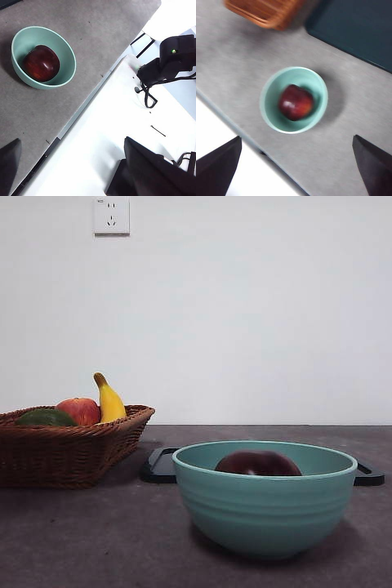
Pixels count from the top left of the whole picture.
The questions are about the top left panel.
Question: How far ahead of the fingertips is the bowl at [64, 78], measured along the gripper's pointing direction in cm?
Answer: 23.8

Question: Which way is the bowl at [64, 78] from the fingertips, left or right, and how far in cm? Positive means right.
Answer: -1.8

